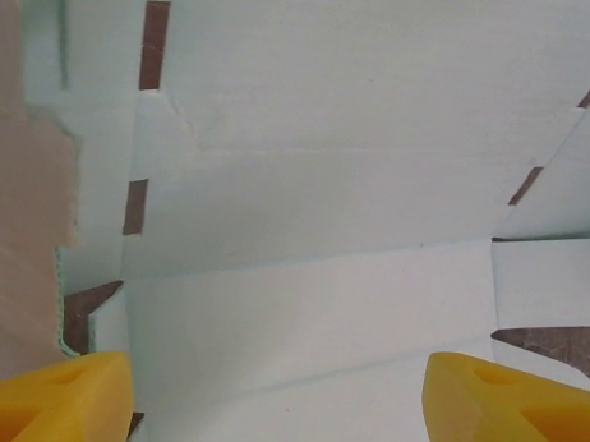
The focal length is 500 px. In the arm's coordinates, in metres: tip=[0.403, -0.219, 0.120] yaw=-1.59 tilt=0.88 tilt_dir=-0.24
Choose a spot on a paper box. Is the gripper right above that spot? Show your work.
Paper box: at (353, 138)
Where the gripper would land: (223, 385)
Offset right in the image ≈ 0.027 m
Offset up in the image ≈ 0.063 m
Image right, in the arm's axes = (cos(yaw), sin(yaw)) = (cos(-1.59), sin(-1.59)) = (-0.019, -1.000)
Image up, in the arm's axes = (-sin(yaw), cos(yaw)) = (1.000, -0.019)
Move = offset right × image right + offset up × image up = 0.027 × (-0.019, -1.000) + 0.063 × (1.000, -0.019) = (0.062, -0.028) m
New position = tip + move = (0.403, -0.219) + (0.062, -0.028) = (0.465, -0.247) m
Length of the move = √(0.062² + (-0.028)²) = 0.068 m
Lined up (within 0.02 m)? 0.068 ≥ 0.02, so no
